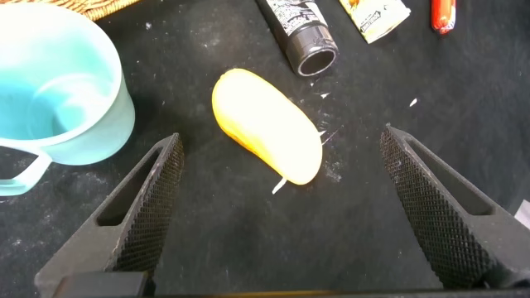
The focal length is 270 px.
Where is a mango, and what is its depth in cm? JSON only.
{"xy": [267, 124], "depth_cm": 22.2}
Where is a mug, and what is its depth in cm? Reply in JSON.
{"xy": [57, 91], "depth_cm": 20.8}
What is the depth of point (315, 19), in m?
0.264
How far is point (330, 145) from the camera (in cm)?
28.7
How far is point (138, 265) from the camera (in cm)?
7.4
